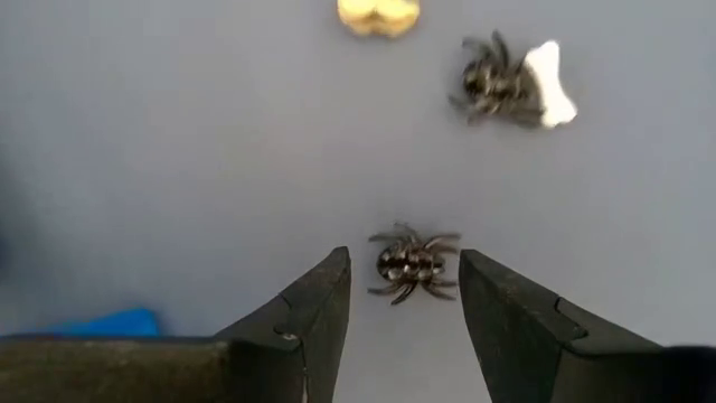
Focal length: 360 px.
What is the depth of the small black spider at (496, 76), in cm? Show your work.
Actual size ≈ 2.8 cm
Edge pixels: (495, 114), (498, 31)
Apparent size = sqrt((498 - 495)^2 + (114 - 31)^2) = 83 px
Depth = focal length * actual size / apparent size = 360 * 2.8 / 83 = 12.1 cm
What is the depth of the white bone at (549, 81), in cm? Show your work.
Actual size ≈ 2.6 cm
Edge pixels: (539, 46), (561, 123)
Apparent size = sqrt((561 - 539)^2 + (123 - 46)^2) = 80 px
Depth = focal length * actual size / apparent size = 360 * 2.6 / 80 = 11.7 cm
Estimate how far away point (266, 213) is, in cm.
12.8
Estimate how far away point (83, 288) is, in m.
0.134
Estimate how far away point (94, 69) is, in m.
0.126
